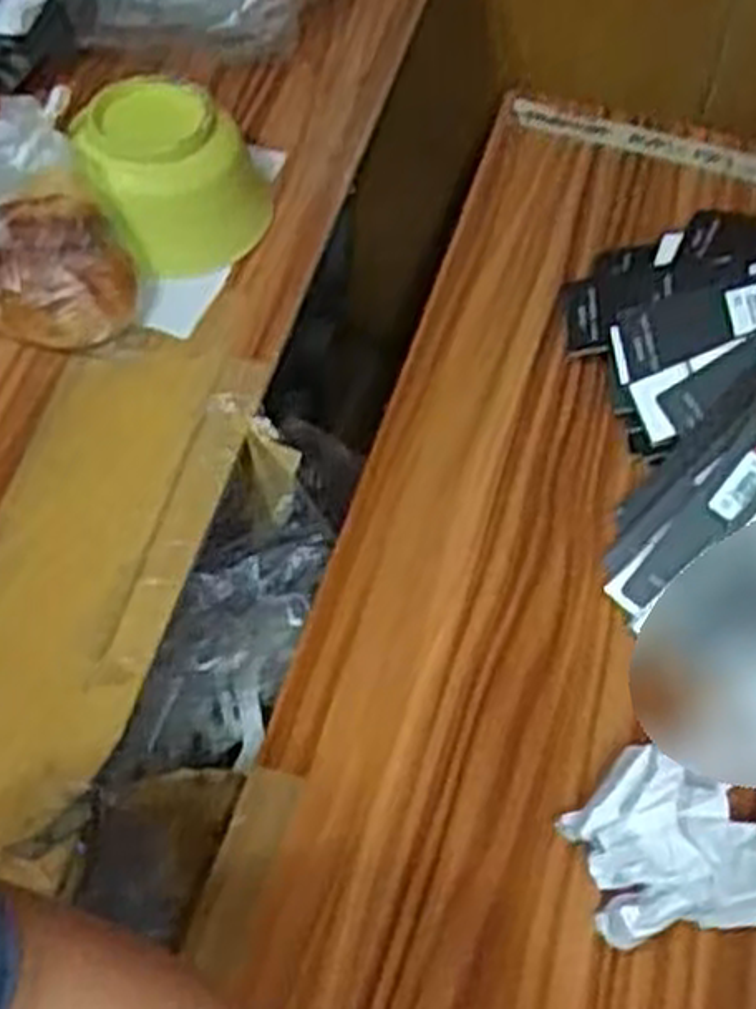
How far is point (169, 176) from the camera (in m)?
0.710
